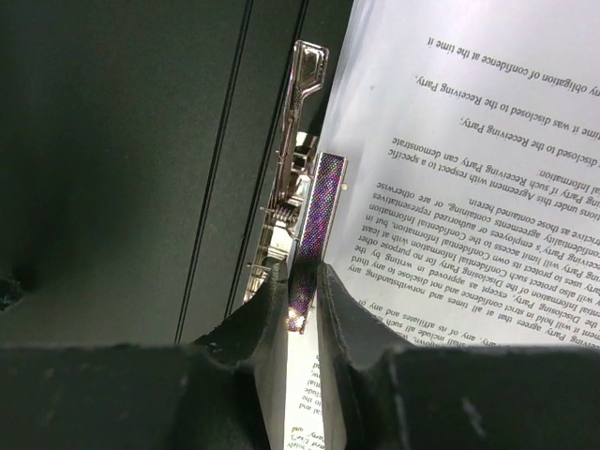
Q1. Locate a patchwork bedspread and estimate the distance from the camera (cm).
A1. Not in view.

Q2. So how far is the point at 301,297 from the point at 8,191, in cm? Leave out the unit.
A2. 14

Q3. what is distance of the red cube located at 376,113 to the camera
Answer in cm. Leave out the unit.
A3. Not in this picture.

